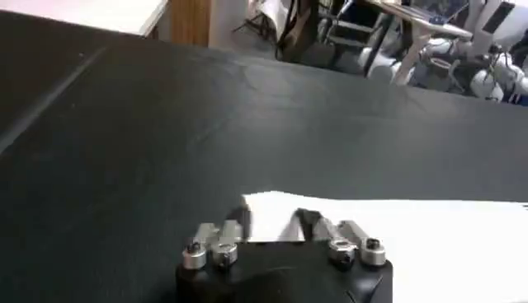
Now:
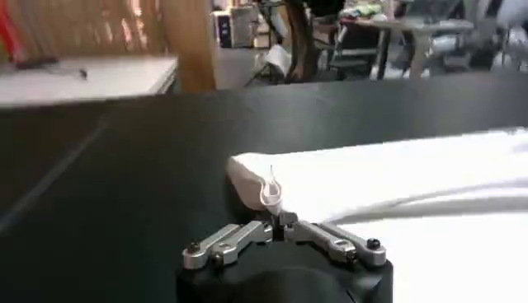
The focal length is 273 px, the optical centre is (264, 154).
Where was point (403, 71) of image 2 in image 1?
[393, 61]
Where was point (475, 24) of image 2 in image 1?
[473, 34]
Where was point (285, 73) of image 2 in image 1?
[278, 31]
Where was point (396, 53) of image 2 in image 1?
[390, 39]
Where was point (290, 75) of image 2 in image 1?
[284, 37]
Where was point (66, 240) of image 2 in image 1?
[38, 228]
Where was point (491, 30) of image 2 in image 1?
[485, 45]
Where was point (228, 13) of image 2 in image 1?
out of view
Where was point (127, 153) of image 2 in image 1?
[112, 116]
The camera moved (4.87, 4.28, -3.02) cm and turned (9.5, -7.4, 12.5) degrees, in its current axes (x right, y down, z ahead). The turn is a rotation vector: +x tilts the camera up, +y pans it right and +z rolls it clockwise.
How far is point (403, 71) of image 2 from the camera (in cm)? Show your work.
Match in image 1: (393, 61)
Lens distortion: small
Without the rotation = (393, 61) rotated by (-9.5, 7.4, -12.5) degrees = (411, 75)
Disparity in x = 411 - 403 = 8 px, too small to triangulate
Estimated depth ≈ 281.1 cm
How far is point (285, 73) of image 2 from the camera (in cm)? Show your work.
Match in image 1: (278, 31)
Lens distortion: small
Without the rotation = (278, 31) rotated by (-9.5, 7.4, -12.5) degrees = (291, 77)
Disparity in x = 291 - 285 = 6 px, too small to triangulate
Estimated depth ≈ 316.0 cm
